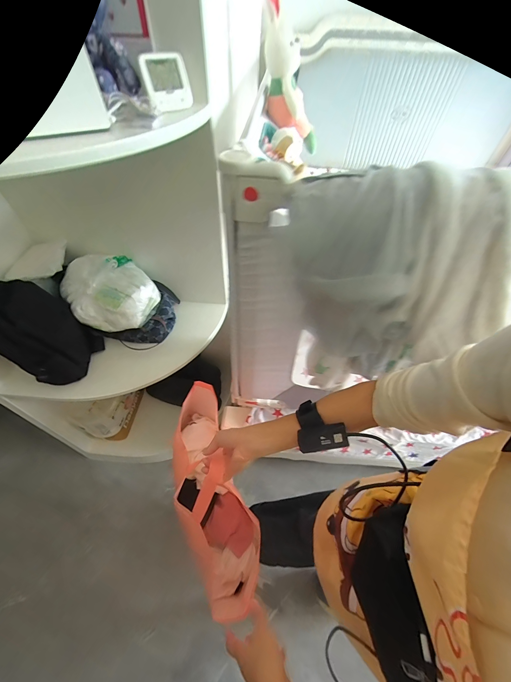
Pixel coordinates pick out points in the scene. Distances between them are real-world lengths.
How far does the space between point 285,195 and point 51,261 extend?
758 millimetres

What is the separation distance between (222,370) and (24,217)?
806 mm

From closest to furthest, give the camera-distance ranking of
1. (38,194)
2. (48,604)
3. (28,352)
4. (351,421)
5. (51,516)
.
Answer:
(351,421), (28,352), (38,194), (48,604), (51,516)

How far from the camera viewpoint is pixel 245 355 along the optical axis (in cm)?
68.7

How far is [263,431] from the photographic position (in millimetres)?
445

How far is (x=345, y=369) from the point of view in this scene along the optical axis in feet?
1.966

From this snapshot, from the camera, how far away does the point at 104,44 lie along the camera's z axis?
43.7 centimetres

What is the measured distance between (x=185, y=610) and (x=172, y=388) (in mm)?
826

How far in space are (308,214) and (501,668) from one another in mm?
452

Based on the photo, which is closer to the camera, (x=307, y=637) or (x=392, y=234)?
(x=392, y=234)

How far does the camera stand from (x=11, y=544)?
101.0 centimetres

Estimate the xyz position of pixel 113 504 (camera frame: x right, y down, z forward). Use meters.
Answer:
(-0.618, 0.710, 1.171)

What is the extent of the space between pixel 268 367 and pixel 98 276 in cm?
54.0

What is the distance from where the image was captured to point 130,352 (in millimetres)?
839

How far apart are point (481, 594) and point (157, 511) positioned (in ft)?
4.154

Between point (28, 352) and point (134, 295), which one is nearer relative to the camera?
point (28, 352)

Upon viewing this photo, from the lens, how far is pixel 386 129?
5.081 ft

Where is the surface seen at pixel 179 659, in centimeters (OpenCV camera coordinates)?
(-25.2, 106.2, 89.9)

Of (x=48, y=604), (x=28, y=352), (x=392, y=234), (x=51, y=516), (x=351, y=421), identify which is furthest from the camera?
(x=51, y=516)

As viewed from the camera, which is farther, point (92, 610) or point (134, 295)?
point (92, 610)

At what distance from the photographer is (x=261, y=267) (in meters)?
0.477

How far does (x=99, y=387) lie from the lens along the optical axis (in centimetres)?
77.8

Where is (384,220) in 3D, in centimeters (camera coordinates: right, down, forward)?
(16.9, -15.8, 35.4)
